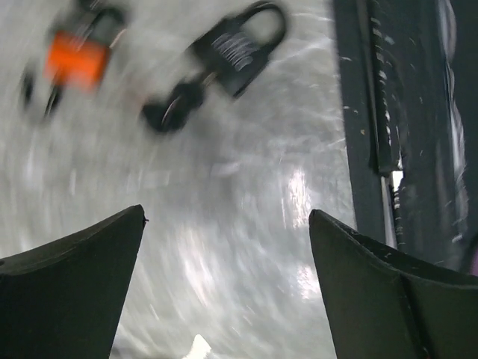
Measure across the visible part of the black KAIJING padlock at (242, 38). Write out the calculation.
Physical size ≈ 5.2 cm
Opposite edges: (222, 18), (266, 63)
Apparent size = √((266 − 222)² + (63 − 18)²) = 63 px
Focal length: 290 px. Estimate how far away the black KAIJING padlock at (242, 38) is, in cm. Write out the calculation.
Distance from the camera = focal length × physical size ÷ apparent size = 290 × 5.2 ÷ 63 = 23.9 cm
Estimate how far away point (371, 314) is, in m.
0.08
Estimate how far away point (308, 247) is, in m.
0.28
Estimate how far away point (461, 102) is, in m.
0.27
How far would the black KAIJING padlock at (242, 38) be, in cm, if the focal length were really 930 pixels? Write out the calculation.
Distance from the camera = focal length × physical size ÷ apparent size = 930 × 5.2 ÷ 63 = 76.8 cm
